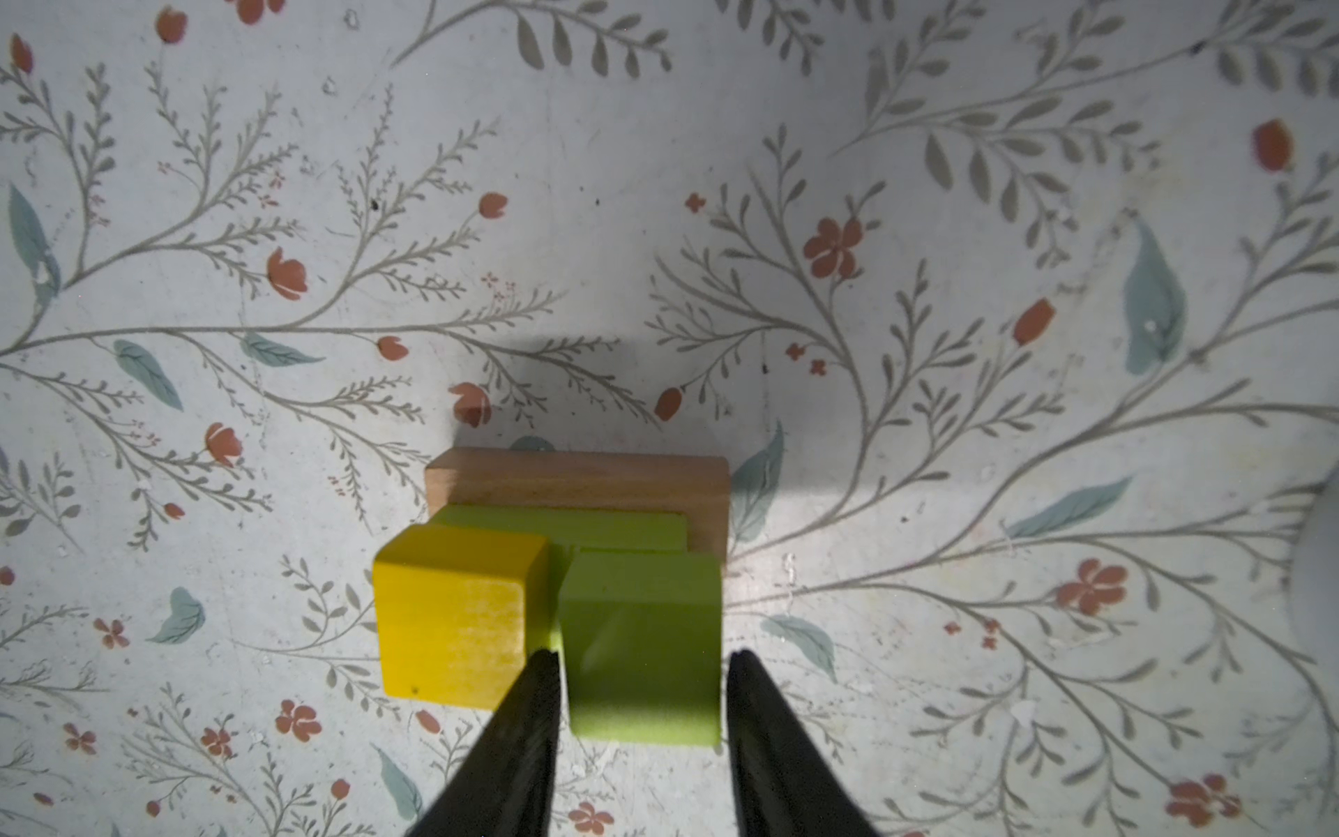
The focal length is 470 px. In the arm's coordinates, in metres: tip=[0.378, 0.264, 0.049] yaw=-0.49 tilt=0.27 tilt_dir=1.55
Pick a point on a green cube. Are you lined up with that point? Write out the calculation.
Green cube: at (639, 605)
Spot straight below the gripper: (641, 676)
Error right in the image ~ 0.000 m
Error up in the image ~ 0.021 m
Image right, in the arm's axes = (cos(yaw), sin(yaw)) = (cos(-0.49), sin(-0.49)) = (0.882, -0.471)
Image up, in the arm's axes = (-sin(yaw), cos(yaw)) = (0.471, 0.882)
Move = error right * image right + error up * image up = 0.000 * (0.882, -0.471) + 0.021 * (0.471, 0.882) = (0.010, 0.019) m
New position = tip + move = (0.378, 0.264) + (0.010, 0.019) = (0.388, 0.283) m
Distance to move = sqrt(0.010**2 + 0.019**2) = 0.021 m
Lined up (within 0.02 m)? 0.021 >= 0.02, so no
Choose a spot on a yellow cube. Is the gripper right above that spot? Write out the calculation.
Yellow cube: at (457, 582)
Spot straight below the gripper: (641, 676)
Error right in the image ~ -0.032 m
Error up in the image ~ 0.022 m
Image right, in the arm's axes = (cos(yaw), sin(yaw)) = (cos(-0.49), sin(-0.49)) = (0.882, -0.471)
Image up, in the arm's axes = (-sin(yaw), cos(yaw)) = (0.471, 0.882)
Move = error right * image right + error up * image up = -0.032 * (0.882, -0.471) + 0.022 * (0.471, 0.882) = (-0.018, 0.034) m
New position = tip + move = (0.378, 0.264) + (-0.018, 0.034) = (0.360, 0.298) m
Distance to move = sqrt((-0.018)**2 + 0.034**2) = 0.038 m
Lined up (within 0.02 m)? 0.038 >= 0.02, so no
